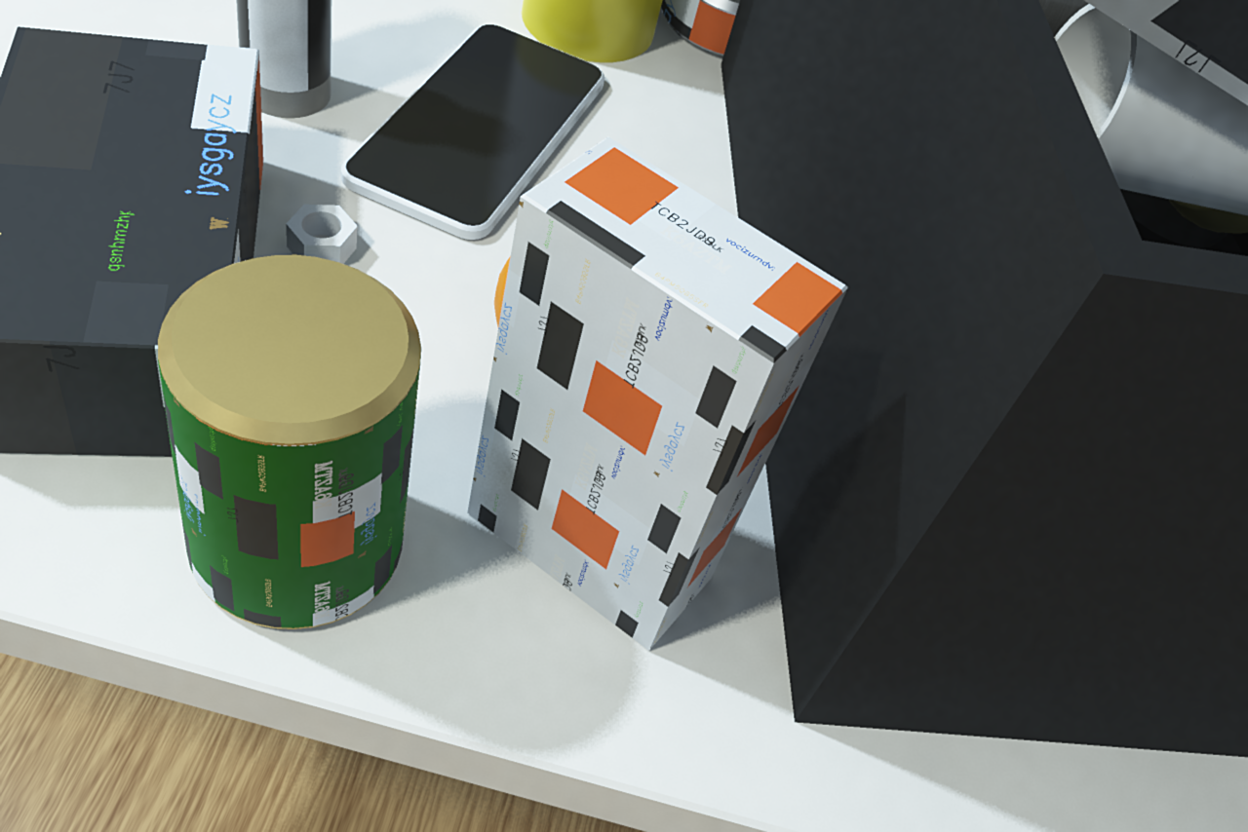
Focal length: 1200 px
Edge to edge, the box @ (x=638, y=383) spans 0.094 meters.
The real width of the can @ (x=291, y=434) is roughly 0.069 meters.
Based on the photo, the length of the can @ (x=291, y=434) is estimated at 0.125 meters.
From where the picture was taken, the phone is about 0.583 meters away.
